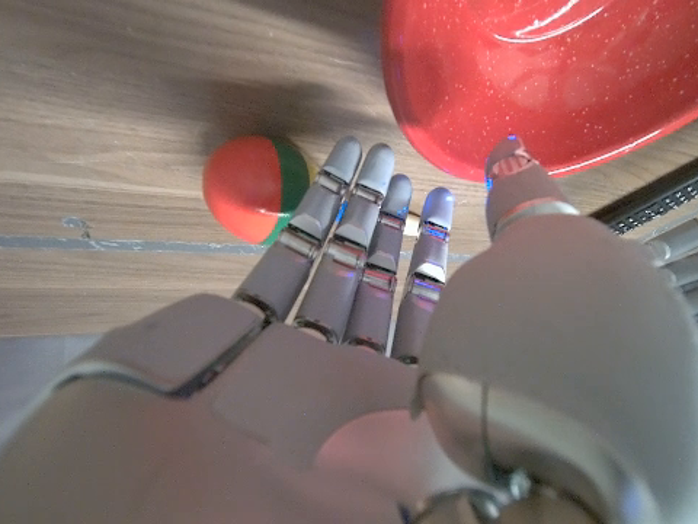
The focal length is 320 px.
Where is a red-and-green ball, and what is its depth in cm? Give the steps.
Position in the image: (255, 175)
Opposite edges: (224, 226), (281, 140)
Apparent size = sqrt((281 - 224)**2 + (226 - 140)**2) = 103 px
Physical size ~ 5.2 cm
Depth = focal length * physical size / apparent size = 320 * 5.2 / 103 = 16.2 cm
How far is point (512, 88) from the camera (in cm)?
17.5
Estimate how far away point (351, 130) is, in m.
0.20
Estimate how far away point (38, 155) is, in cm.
17.8
